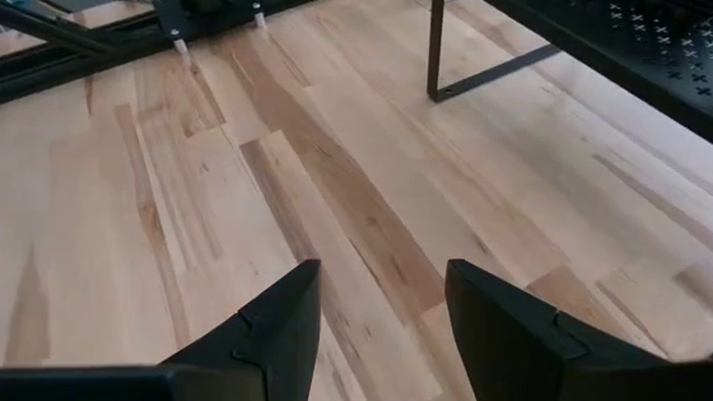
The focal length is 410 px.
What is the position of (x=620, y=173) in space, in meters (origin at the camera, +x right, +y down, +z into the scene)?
(0.222, -0.022, 0.348)

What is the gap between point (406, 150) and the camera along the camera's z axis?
38.2 centimetres

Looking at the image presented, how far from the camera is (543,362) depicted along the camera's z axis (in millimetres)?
63

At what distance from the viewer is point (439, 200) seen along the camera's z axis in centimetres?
34.5

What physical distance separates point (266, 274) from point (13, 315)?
19.4 centimetres

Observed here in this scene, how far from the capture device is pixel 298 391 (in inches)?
3.10

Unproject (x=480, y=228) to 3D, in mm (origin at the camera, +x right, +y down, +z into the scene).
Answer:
(97, 22, 325)

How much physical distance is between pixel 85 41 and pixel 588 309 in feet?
1.87

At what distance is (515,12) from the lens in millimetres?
271

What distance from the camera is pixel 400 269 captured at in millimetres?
308

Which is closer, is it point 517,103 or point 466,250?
point 466,250

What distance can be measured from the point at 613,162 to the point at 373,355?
0.864 ft

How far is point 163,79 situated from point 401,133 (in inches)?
11.52

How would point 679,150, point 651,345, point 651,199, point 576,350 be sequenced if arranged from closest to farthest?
point 576,350 < point 651,345 < point 651,199 < point 679,150

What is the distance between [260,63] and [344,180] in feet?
0.71

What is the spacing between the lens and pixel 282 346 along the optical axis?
66 mm

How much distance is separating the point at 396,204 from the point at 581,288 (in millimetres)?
148

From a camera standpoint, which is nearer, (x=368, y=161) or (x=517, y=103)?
(x=368, y=161)

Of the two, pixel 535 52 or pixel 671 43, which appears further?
pixel 535 52

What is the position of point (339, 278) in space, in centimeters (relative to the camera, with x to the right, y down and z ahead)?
(-1.3, 5.7, 30.6)

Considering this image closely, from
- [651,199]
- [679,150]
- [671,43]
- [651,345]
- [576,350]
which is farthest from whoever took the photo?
[679,150]

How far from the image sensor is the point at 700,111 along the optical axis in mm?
196

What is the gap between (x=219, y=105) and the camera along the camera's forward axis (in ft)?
1.46
